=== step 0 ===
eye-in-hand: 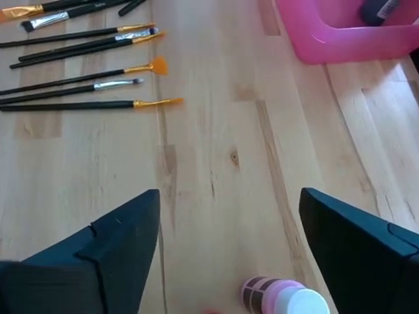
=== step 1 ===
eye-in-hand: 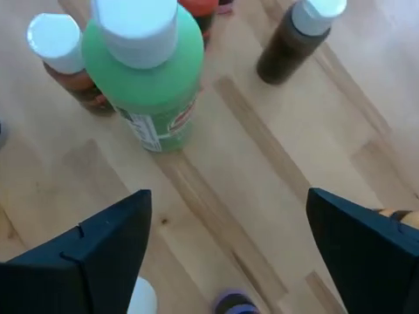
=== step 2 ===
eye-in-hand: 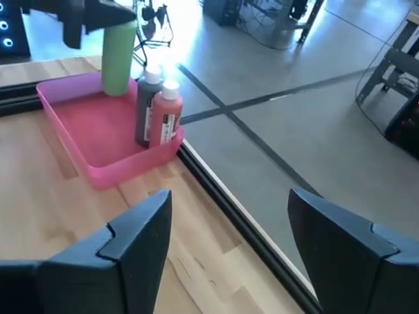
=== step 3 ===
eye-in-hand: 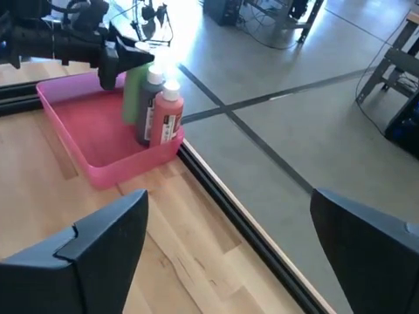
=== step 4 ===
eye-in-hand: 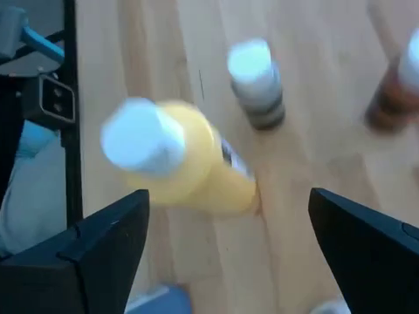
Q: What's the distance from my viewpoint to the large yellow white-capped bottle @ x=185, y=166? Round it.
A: It's about 12 cm away.
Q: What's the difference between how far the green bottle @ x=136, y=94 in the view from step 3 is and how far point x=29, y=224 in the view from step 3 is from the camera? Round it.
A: Roughly 10 cm farther from the camera.
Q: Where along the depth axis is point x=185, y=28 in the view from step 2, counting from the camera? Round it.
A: Point x=185, y=28 in the view from step 2 sits about 313 cm away.
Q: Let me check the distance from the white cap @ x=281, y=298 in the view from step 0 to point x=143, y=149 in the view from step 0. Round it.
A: Around 18 cm.
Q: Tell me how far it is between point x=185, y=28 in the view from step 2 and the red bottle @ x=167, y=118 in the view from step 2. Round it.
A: About 299 cm apart.
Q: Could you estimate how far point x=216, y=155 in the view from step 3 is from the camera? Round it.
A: 183 cm.
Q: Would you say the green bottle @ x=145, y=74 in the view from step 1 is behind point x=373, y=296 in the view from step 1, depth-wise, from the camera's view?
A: yes
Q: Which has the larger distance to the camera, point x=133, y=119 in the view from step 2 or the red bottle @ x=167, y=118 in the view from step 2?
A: My answer is point x=133, y=119 in the view from step 2.
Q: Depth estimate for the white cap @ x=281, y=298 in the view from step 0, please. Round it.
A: About 17 cm.
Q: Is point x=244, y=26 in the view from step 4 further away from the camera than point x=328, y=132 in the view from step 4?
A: yes
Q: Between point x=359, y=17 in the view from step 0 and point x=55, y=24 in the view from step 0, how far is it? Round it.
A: Roughly 40 cm.
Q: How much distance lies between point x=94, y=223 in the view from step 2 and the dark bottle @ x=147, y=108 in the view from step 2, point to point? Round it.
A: 21 cm
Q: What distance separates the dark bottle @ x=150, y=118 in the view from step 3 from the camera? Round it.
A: About 51 cm from the camera.
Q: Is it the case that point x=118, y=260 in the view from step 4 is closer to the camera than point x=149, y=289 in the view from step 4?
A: yes
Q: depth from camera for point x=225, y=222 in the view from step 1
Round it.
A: It's about 24 cm away.
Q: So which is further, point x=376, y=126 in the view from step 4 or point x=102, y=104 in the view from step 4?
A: Point x=102, y=104 in the view from step 4 is further away.
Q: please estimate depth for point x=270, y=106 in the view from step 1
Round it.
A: Somewhere near 26 cm.
